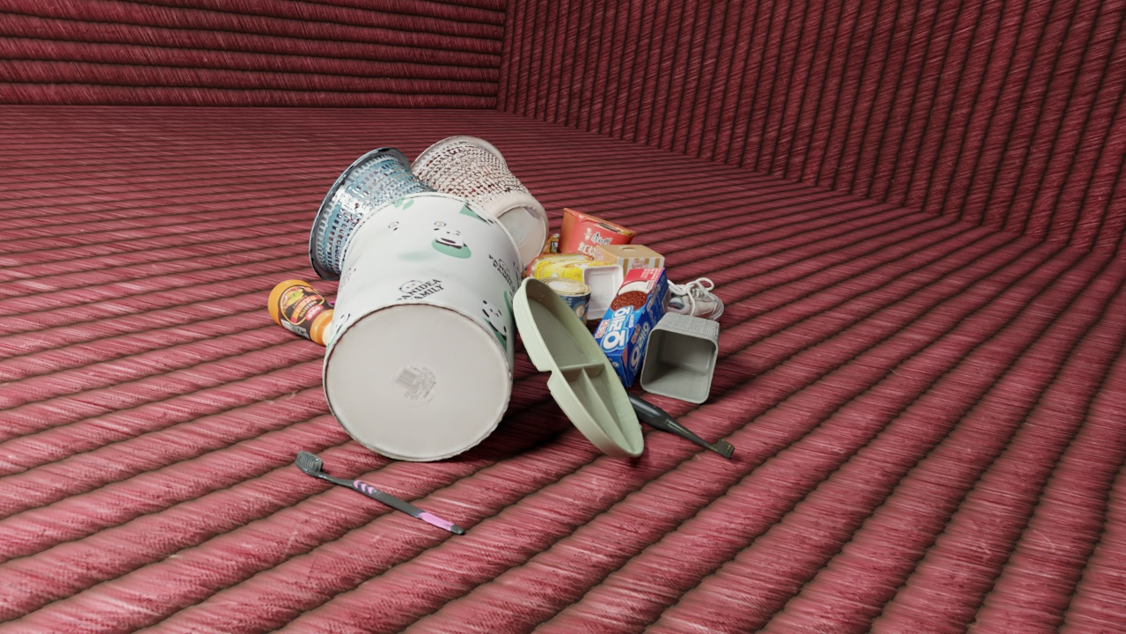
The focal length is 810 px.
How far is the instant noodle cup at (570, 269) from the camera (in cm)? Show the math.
Edges: (538, 256), (607, 310)
Actual size ≈ 12.9 cm
Size in pixels = √((607 - 538)² + (310 - 256)²) = 88 px
Depth = focal length × actual size / size in pixels = 810 × 12.9 / 88 = 118.7 cm
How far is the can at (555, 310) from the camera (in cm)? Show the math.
Edges: (534, 279), (576, 364)
Actual size ≈ 12.8 cm
Size in pixels = √((576 - 534)² + (364 - 279)²) = 95 px
Depth = focal length × actual size / size in pixels = 810 × 12.8 / 95 = 109.1 cm
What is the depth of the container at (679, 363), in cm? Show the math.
Edges: (692, 316), (673, 398)
Actual size ≈ 11.3 cm
Size in pixels = √((692 - 673)² + (398 - 316)²) = 84 px
Depth = focal length × actual size / size in pixels = 810 × 11.3 / 84 = 109.0 cm
